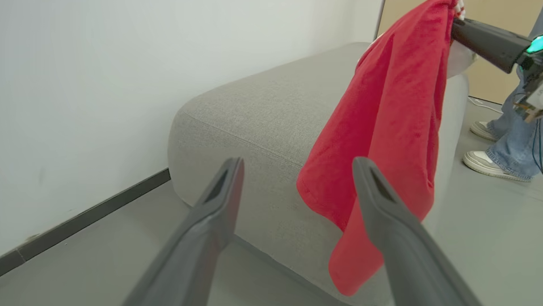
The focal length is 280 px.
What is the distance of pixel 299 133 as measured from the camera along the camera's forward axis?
1.655 feet

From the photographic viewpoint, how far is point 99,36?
0.64 m

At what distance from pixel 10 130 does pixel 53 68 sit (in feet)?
0.49

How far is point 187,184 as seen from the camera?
657 millimetres

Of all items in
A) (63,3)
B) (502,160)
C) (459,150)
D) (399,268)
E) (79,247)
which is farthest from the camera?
(459,150)

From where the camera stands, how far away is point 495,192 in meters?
0.94

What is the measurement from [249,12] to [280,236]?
0.77 m

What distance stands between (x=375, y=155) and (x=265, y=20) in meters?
0.91

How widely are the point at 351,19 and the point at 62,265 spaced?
164.3cm

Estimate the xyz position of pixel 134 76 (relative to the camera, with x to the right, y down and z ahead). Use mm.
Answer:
(-348, -197, 737)

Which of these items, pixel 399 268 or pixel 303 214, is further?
pixel 303 214

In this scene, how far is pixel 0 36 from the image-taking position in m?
0.52

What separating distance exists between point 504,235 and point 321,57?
0.81 meters

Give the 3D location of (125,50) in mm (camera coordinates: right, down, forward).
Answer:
(-352, -248, 693)

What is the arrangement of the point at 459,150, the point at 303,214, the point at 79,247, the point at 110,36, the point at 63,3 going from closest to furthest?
the point at 303,214 → the point at 63,3 → the point at 110,36 → the point at 79,247 → the point at 459,150

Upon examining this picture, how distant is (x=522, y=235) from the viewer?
77.3cm

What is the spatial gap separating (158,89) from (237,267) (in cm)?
52.5

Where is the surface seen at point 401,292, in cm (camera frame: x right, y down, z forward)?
(3.2, 3.5, 6.6)

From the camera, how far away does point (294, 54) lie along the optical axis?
4.031ft

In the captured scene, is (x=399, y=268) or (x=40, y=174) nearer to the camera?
(x=399, y=268)

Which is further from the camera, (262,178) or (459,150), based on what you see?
(459,150)

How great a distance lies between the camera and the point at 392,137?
233mm

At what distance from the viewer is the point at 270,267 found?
2.293 ft
